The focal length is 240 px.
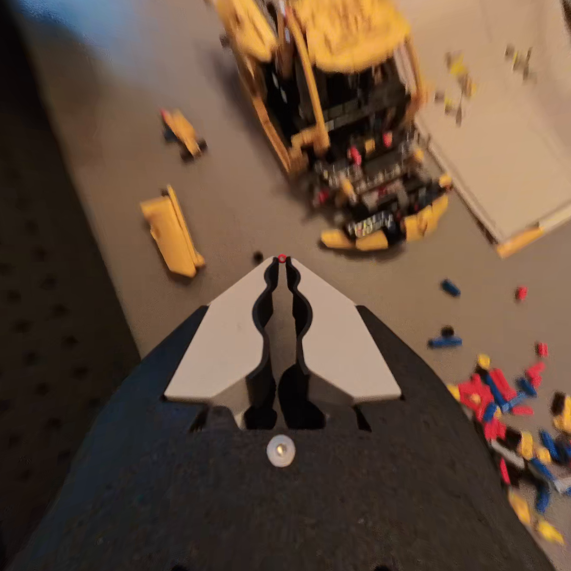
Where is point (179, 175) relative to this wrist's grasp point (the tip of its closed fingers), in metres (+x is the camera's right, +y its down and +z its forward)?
(-0.087, -0.076, 0.046)

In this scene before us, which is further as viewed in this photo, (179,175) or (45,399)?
(179,175)

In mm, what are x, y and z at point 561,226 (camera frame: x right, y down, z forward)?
(242, -52, 211)

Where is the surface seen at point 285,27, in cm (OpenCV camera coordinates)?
(0.0, -16.8, 15.6)

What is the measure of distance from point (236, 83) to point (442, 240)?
0.749 feet

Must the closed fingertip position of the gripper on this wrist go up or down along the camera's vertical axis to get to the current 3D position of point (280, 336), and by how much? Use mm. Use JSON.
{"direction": "down", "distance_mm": 54}

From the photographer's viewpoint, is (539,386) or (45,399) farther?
(539,386)

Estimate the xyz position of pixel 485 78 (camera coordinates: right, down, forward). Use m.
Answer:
(0.187, -0.193, 0.224)

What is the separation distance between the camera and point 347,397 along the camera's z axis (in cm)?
6.4

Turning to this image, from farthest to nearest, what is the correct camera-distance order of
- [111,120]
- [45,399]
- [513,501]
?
[111,120] → [513,501] → [45,399]

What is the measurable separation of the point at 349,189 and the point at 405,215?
4.5 centimetres

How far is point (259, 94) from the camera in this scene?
0.646 ft

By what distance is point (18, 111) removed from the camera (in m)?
0.181

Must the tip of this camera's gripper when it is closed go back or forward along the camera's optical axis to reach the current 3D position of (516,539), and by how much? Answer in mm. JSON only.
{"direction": "back", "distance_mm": 111}

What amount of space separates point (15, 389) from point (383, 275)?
0.261 m

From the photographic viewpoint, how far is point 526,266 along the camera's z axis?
203mm

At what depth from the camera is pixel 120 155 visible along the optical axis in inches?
7.79

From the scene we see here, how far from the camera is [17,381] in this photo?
148 mm

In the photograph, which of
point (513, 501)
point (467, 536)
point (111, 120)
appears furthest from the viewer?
point (111, 120)

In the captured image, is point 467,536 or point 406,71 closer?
point 467,536

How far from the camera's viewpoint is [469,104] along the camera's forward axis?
0.222 m

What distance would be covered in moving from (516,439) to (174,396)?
0.240 m

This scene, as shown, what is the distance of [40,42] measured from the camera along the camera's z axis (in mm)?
210

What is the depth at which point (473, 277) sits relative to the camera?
0.652ft

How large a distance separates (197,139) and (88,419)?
221 millimetres

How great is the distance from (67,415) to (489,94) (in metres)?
0.424

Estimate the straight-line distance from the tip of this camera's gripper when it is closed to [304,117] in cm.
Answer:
13.3
